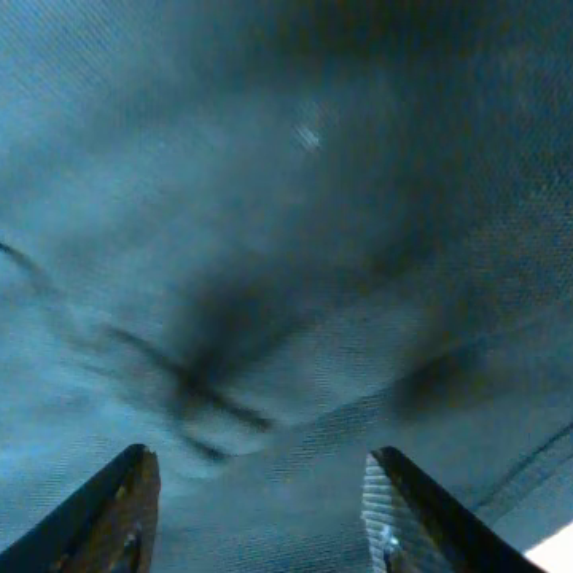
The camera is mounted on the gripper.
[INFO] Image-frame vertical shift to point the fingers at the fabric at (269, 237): up
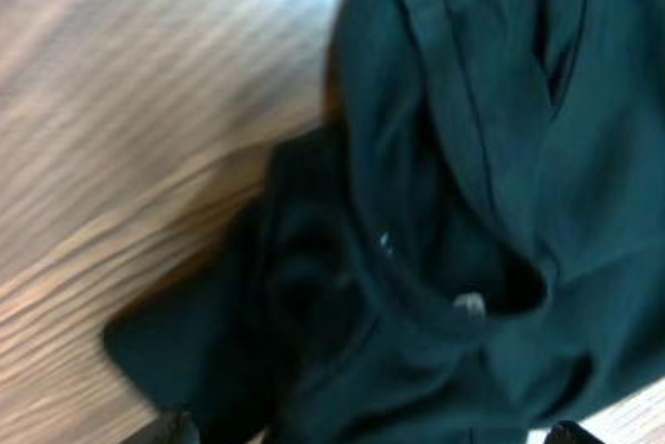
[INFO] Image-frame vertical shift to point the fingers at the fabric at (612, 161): up
